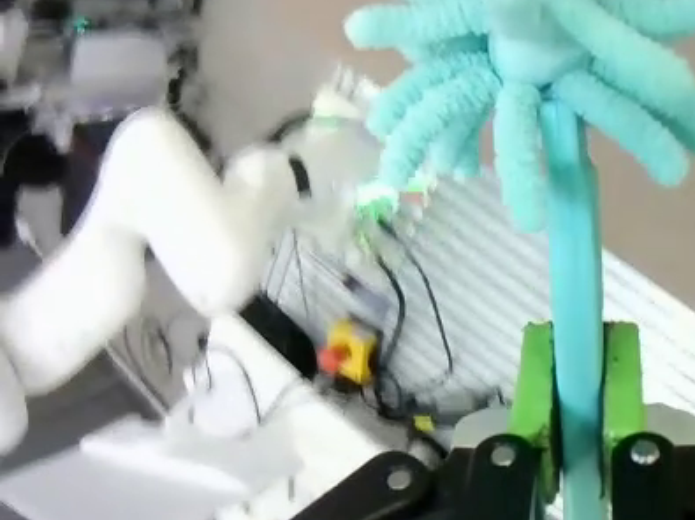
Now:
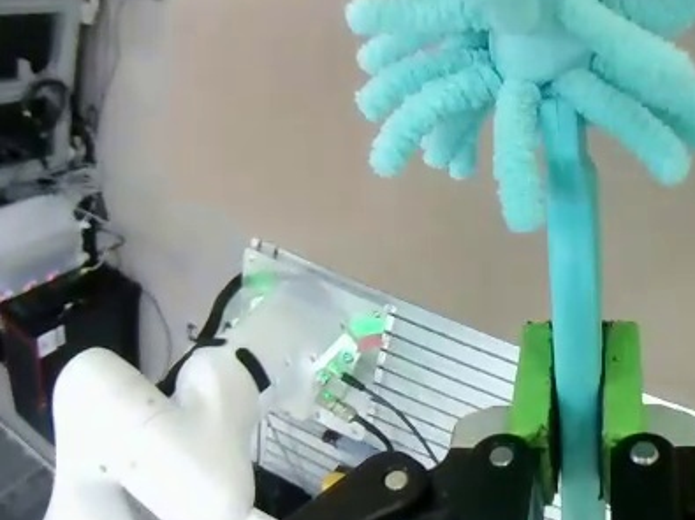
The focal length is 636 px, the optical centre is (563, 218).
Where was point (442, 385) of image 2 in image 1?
[467, 255]
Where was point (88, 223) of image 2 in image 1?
[177, 74]
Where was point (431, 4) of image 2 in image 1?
moved
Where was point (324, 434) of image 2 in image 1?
[346, 280]
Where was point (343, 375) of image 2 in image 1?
[380, 219]
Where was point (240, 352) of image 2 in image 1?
[292, 159]
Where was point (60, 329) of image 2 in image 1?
hidden
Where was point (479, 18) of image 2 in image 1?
moved
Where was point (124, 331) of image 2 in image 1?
hidden
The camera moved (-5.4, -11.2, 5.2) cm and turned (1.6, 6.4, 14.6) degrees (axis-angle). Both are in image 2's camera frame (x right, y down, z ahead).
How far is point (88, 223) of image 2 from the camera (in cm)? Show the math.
In image 1: (177, 74)
Lens distortion: too large to triangulate
Estimated depth ≈ 187.0 cm
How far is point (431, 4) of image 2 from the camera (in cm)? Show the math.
In image 1: it moved, so can't triangulate
Estimated depth ≈ 10.9 cm
